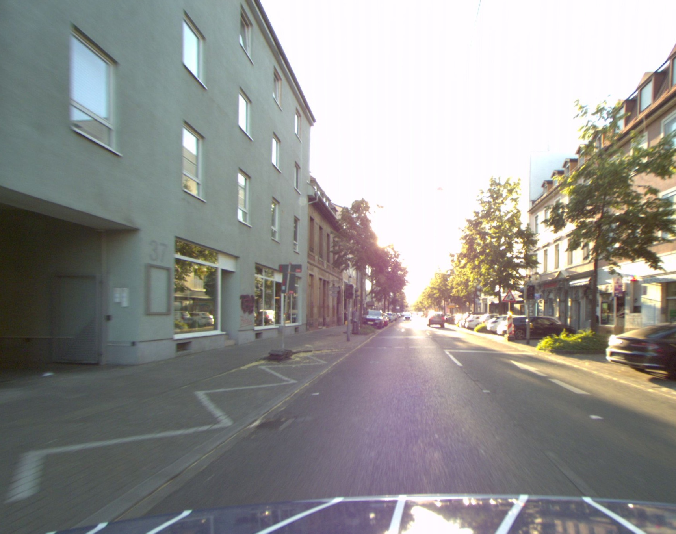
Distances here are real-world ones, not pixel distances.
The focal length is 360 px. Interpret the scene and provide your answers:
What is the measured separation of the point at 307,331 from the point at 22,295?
14.5 metres

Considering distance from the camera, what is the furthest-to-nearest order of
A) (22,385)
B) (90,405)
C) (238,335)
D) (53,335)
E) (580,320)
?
(580,320) → (238,335) → (53,335) → (22,385) → (90,405)

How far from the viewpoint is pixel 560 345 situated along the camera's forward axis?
1285cm

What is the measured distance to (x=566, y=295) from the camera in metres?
26.5

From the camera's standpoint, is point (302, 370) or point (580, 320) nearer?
point (302, 370)

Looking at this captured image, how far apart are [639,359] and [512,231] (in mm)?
20455

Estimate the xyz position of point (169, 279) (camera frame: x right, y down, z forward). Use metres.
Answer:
(-4.26, 0.40, 10.47)

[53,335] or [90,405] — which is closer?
[90,405]

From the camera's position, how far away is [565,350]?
40.8 feet

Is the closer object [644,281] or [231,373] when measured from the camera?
[231,373]

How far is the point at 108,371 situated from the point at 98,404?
3.02m

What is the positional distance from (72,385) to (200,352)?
13.6 feet

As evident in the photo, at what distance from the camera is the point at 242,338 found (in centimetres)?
1436

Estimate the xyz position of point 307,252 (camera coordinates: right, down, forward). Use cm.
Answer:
(-164, -78, 2323)

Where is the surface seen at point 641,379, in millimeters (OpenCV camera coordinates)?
(7901, 2848, 7789)

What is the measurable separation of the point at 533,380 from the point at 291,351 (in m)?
8.68

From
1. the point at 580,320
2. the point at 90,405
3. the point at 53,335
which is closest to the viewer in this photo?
the point at 90,405

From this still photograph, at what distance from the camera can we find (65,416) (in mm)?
5829

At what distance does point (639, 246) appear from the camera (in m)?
12.0

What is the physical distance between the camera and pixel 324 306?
28.3 m

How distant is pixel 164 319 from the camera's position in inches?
400

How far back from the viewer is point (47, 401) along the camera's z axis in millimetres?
6609

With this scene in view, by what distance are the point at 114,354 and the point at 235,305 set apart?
17.1 ft
